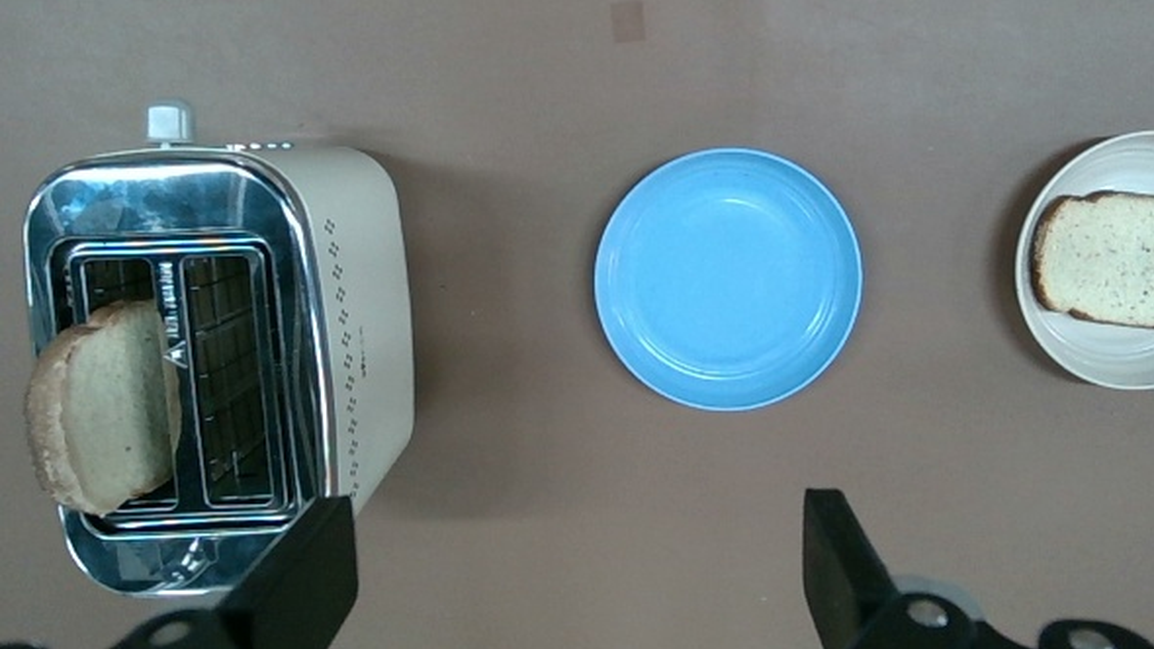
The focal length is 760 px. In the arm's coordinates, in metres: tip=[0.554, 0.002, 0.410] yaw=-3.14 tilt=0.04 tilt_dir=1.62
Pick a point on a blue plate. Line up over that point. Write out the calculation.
Blue plate: at (728, 262)
Spot straight below the gripper: (617, 237)
Gap right in the image ≈ 0.083 m
Gap up in the image ≈ -0.023 m
Image right, in the arm's axes = (cos(yaw), sin(yaw)) = (cos(-3.14), sin(-3.14)) = (-1.000, -0.002)
Image up, in the arm's axes = (-sin(yaw), cos(yaw)) = (0.002, -1.000)
Move = gap right × image right + gap up × image up = 0.083 × (-1.000, -0.002) + (-0.023) × (0.002, -1.000) = (-0.083, 0.023) m
Goal = tip + move = (0.554, 0.002) + (-0.083, 0.023) = (0.471, 0.025) m
Length of the move = √((-0.083)² + 0.023²) = 0.086 m
Lined up before moving (within 0.02 m)? 0.086 ≥ 0.02, so no
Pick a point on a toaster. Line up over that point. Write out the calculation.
Toaster: at (263, 245)
Spot straight below the gripper: (617, 237)
Gap right in the image ≈ -0.182 m
Gap up in the image ≈ 0.024 m
Image right, in the arm's axes = (cos(yaw), sin(yaw)) = (cos(-3.14), sin(-3.14)) = (-1.000, -0.002)
Image up, in the arm's axes = (-sin(yaw), cos(yaw)) = (0.002, -1.000)
Move = gap right × image right + gap up × image up = -0.182 × (-1.000, -0.002) + 0.024 × (0.002, -1.000) = (0.182, -0.024) m
Goal = tip + move = (0.554, 0.002) + (0.182, -0.024) = (0.736, -0.022) m
Length of the move = √(0.182² + (-0.024)²) = 0.184 m
Lined up before moving (within 0.02 m)? 0.184 ≥ 0.02, so no
